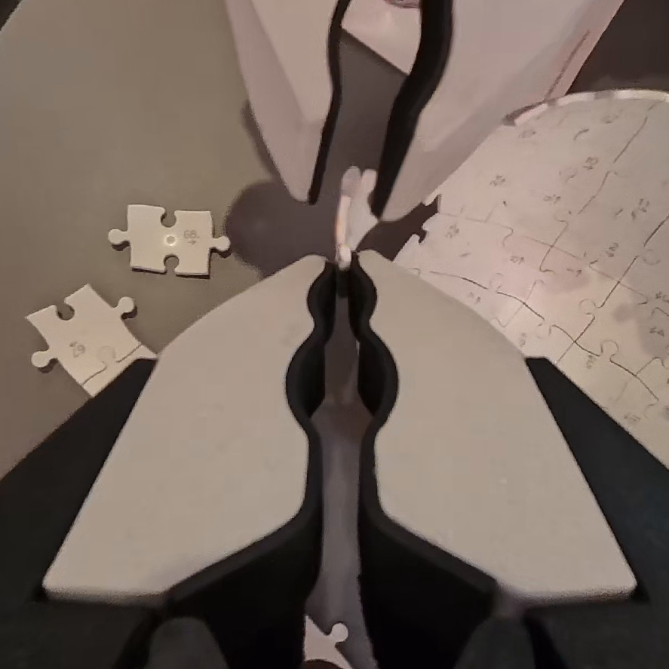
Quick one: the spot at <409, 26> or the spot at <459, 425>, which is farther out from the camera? The spot at <409, 26>.
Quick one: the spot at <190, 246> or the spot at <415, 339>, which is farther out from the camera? The spot at <190, 246>.
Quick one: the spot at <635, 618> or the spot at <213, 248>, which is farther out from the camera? The spot at <213, 248>.
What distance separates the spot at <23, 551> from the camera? 69 mm.
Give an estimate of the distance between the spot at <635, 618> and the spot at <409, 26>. 251 mm.
